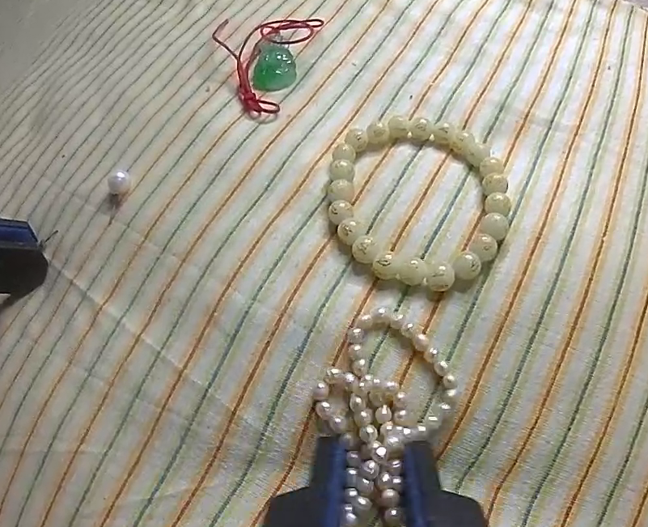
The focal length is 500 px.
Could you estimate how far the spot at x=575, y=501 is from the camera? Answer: 4 in
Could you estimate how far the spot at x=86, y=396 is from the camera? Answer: 5 in
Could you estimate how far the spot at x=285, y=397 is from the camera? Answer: 5 in
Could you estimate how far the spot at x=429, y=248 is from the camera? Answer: 5 in
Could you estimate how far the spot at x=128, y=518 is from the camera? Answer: 5 in
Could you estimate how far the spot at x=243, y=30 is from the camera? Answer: 8 in
